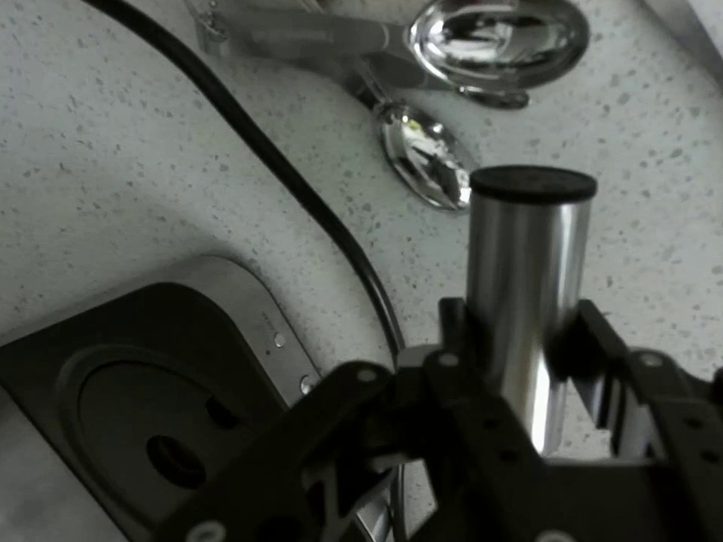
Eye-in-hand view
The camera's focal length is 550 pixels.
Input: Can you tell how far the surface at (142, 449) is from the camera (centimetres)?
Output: 29.2
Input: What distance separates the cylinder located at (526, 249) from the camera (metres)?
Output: 0.133
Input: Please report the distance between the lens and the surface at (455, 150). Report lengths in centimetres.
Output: 19.0
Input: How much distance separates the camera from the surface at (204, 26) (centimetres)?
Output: 20.9
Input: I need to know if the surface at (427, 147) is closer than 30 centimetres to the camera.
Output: Yes
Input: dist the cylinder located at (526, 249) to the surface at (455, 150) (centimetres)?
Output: 6.8
